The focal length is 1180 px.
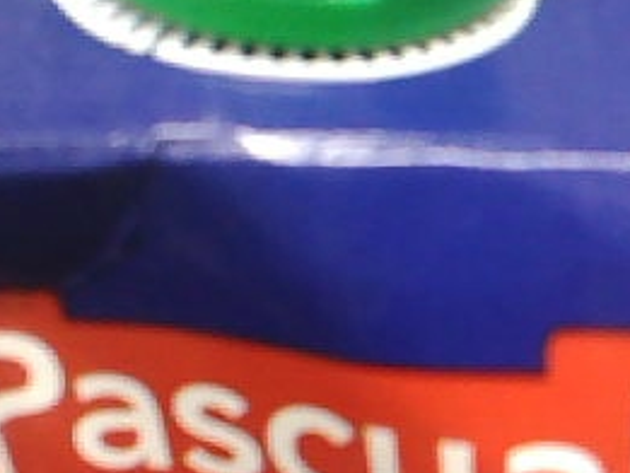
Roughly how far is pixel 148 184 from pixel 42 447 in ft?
0.064

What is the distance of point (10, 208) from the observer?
6.1 cm

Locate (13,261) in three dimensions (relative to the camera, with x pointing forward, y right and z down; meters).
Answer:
(0.062, -0.016, 0.001)

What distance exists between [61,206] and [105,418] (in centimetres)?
1.4

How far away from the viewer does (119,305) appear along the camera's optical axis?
63 mm

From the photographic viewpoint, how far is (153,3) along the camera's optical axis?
0.210 feet

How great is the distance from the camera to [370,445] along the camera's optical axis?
0.065 meters

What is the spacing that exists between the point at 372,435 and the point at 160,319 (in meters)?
0.013

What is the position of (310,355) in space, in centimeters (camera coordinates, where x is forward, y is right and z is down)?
(6.2, 0.0, 0.6)

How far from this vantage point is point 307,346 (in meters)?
0.062

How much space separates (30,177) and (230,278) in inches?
0.44

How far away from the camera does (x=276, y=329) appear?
2.44 inches

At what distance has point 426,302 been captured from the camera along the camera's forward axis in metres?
0.059

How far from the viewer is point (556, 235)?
0.057 m

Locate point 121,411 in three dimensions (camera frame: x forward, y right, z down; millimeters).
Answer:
(67, -11, 10)

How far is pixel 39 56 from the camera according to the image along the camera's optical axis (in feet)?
0.209
